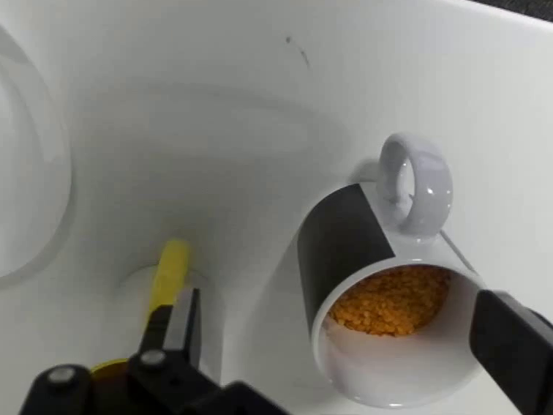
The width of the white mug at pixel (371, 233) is 3 in.
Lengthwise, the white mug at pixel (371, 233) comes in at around 5 in.
